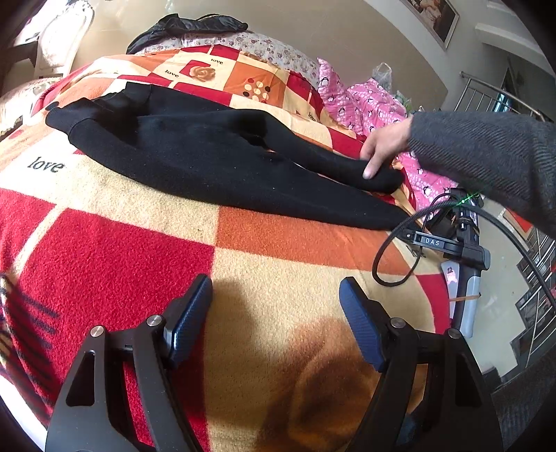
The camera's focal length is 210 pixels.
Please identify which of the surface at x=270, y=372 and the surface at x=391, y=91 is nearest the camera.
surface at x=270, y=372
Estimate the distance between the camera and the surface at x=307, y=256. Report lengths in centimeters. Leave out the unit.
18.7
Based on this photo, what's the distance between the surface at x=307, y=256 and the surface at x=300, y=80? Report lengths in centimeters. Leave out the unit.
105.2
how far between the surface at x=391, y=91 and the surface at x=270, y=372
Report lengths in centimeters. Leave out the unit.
192.1
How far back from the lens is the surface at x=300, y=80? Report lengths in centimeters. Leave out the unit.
89.7
